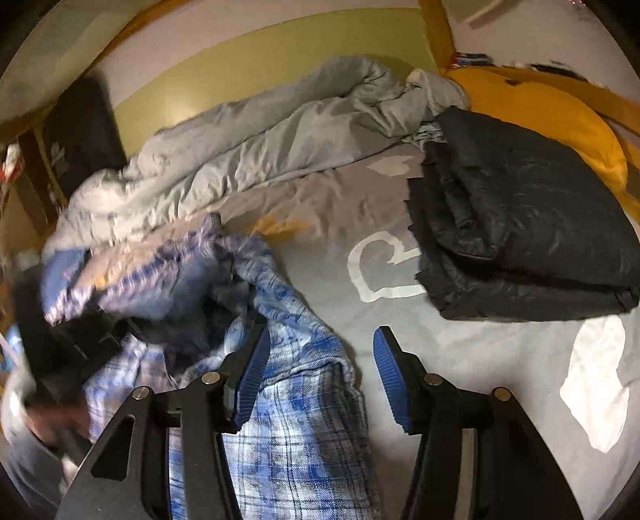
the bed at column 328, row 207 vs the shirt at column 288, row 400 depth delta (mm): 278
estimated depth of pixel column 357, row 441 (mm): 128
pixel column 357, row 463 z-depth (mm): 116
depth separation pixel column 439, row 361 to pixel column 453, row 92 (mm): 321
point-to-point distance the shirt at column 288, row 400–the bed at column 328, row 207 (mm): 342
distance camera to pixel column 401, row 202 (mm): 387
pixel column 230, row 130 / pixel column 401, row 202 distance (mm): 494
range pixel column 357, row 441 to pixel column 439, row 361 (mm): 94
